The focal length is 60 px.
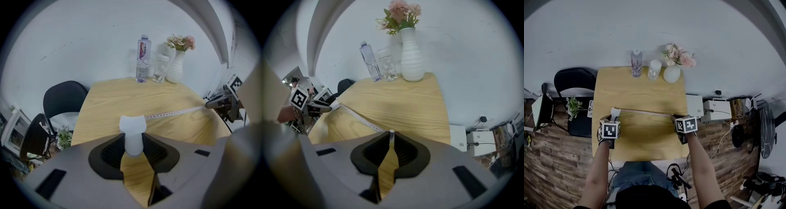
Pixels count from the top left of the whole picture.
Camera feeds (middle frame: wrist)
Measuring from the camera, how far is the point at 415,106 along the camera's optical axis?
160mm

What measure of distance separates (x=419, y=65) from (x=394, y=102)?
0.161 metres

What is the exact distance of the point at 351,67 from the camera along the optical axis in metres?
0.441

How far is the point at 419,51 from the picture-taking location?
169 mm

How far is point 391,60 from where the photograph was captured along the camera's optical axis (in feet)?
0.784

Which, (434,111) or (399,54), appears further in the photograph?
(399,54)

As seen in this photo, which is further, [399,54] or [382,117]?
[399,54]

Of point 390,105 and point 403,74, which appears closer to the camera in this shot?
point 390,105

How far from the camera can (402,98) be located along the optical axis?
19.2 cm

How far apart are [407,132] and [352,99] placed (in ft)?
0.963

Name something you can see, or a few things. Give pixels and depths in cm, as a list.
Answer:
- tape (360, 119): 16.9 cm

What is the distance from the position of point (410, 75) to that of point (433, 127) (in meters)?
0.198

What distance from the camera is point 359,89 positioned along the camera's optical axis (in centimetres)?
33.8

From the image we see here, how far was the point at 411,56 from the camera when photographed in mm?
180

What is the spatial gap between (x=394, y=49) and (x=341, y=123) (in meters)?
0.415

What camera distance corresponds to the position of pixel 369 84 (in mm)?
355

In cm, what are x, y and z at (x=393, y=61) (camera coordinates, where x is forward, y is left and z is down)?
(25.0, 0.0, -18.6)

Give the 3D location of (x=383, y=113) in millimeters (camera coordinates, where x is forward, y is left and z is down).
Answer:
(168, 26, 32)
